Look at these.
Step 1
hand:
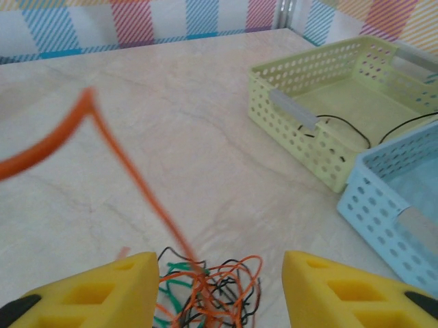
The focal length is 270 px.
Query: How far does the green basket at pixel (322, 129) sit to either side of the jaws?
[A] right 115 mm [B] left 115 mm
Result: [A] right 115 mm
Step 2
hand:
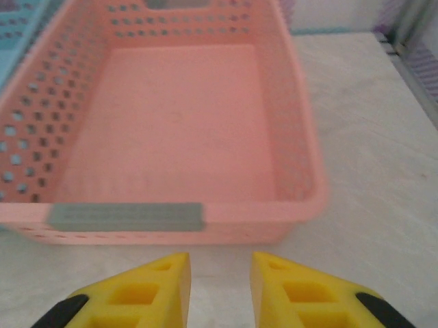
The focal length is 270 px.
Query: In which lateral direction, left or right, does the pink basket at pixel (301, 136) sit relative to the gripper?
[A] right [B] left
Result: [A] right
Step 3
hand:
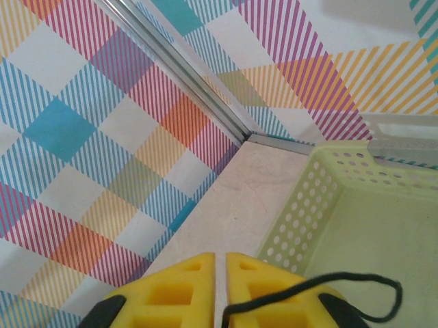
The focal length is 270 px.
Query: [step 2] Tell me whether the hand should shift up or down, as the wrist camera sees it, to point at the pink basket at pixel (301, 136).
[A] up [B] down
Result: [A] up
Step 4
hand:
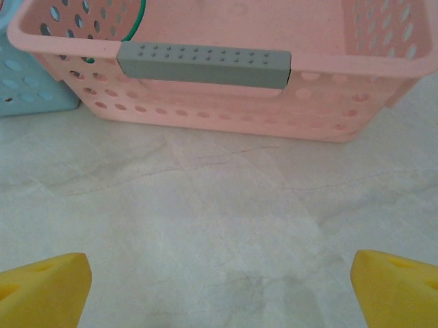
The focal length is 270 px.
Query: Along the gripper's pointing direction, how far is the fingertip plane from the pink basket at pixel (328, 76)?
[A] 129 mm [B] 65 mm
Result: [B] 65 mm
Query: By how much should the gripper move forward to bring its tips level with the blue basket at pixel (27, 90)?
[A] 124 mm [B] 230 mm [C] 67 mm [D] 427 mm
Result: [A] 124 mm
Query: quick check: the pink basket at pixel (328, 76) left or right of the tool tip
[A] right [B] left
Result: [A] right
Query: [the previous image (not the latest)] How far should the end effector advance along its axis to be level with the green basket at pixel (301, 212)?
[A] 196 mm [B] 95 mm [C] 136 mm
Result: [A] 196 mm
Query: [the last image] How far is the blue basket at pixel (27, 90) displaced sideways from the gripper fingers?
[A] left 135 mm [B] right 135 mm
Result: [A] left 135 mm
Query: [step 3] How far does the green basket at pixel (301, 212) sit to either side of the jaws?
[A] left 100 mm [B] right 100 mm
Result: [B] right 100 mm
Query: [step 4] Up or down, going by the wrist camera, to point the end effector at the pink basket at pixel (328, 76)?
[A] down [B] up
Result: [B] up
